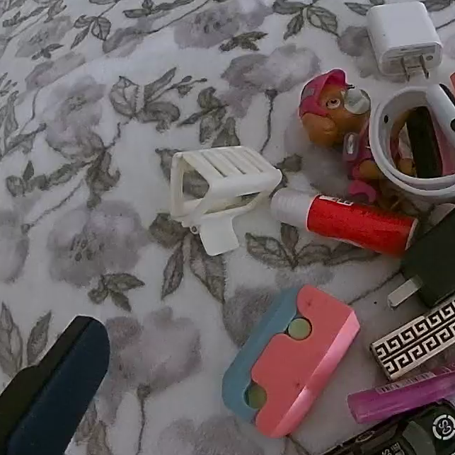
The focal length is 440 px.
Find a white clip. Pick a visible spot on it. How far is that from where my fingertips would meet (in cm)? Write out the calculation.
Where the fingertips would meet: at (289, 311), depth ~ 13.1 cm
White clip: at (238, 178), depth ~ 20.4 cm
Forward = object depth - fingertip depth = 20.4 - 13.1 = 7.3 cm
Right of the fingertips ~ -2.4 cm
Down from the fingertips ~ -4.4 cm
Distance = sqrt(forward**2 + right**2 + down**2) = sqrt(7.3**2 + (-2.4)**2 + (-4.4)**2) = 8.9 cm
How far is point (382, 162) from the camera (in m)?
0.20
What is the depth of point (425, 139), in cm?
20.3
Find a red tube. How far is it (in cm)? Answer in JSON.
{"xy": [356, 223], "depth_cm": 20.5}
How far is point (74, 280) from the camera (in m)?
0.24
